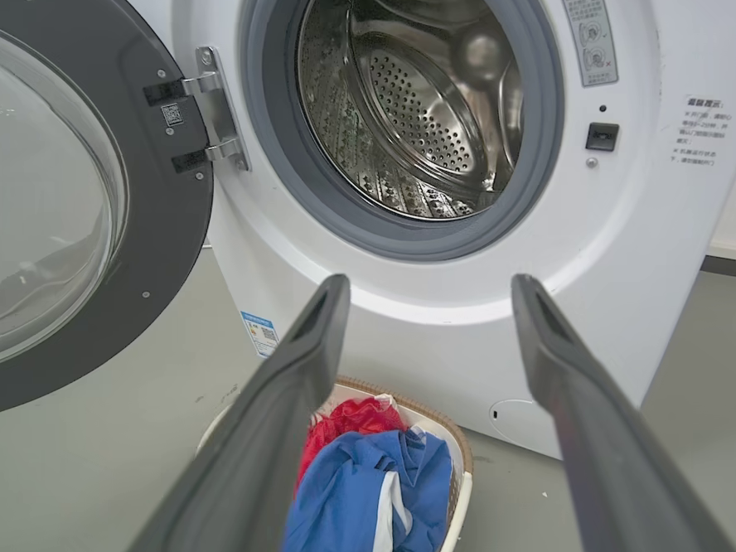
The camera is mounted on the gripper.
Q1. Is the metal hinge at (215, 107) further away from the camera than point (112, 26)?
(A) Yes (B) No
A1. (A) Yes

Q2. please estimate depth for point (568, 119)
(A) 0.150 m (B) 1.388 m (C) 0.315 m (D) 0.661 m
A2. (C) 0.315 m

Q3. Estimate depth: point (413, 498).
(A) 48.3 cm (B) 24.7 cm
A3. (A) 48.3 cm

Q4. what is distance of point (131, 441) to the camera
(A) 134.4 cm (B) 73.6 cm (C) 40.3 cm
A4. (B) 73.6 cm

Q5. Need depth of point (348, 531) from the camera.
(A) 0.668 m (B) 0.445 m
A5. (B) 0.445 m

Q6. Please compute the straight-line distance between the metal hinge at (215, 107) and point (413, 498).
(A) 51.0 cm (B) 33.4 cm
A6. (A) 51.0 cm

